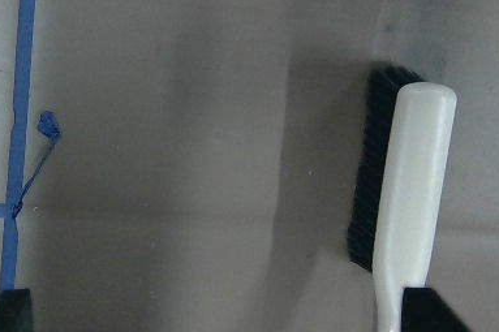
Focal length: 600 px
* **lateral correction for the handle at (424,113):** Right
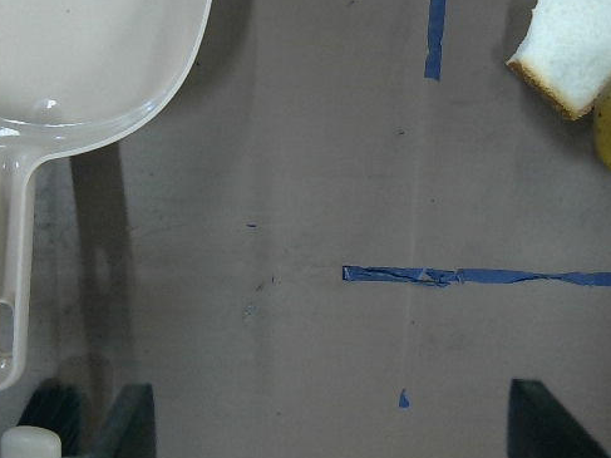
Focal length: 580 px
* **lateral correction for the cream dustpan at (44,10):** Left
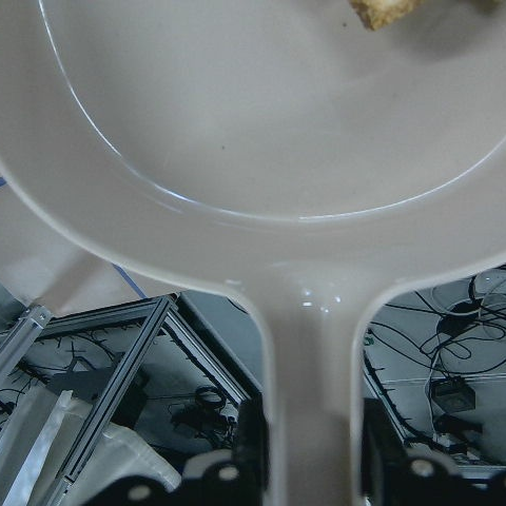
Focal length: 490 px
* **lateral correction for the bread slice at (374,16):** Right
